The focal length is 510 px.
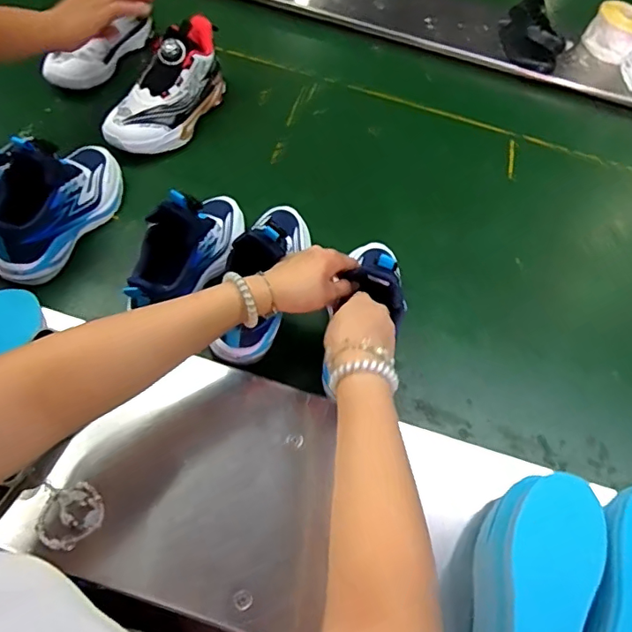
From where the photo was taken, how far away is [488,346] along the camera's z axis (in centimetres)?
68.6

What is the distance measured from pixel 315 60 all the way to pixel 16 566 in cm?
100.5

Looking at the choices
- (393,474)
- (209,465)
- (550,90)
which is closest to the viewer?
(393,474)

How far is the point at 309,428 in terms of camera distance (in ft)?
1.816

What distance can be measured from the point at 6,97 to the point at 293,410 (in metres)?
0.880

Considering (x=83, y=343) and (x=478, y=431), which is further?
(x=478, y=431)

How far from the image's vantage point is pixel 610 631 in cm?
40.6

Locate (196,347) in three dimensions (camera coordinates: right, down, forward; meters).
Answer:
(-0.111, 0.029, 0.481)

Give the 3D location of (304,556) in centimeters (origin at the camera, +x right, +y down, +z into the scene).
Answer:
(-1.1, 22.6, 49.0)

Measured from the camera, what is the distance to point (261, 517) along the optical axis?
50.6 centimetres

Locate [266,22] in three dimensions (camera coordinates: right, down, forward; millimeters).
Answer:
(-102, -605, 1047)

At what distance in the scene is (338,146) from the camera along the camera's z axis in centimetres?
86.9

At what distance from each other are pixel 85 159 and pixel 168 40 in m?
0.215

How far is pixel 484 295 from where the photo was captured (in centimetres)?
72.4

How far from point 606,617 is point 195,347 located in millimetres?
407

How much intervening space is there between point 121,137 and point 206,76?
6.76 inches

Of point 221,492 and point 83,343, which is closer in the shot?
point 83,343

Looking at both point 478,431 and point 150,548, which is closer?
point 150,548

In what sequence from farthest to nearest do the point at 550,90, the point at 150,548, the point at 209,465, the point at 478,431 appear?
1. the point at 550,90
2. the point at 478,431
3. the point at 209,465
4. the point at 150,548

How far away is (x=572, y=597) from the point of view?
1.368ft

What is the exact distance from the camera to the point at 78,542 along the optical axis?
47.6 centimetres

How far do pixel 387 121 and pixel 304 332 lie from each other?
0.464m

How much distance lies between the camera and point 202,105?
818mm
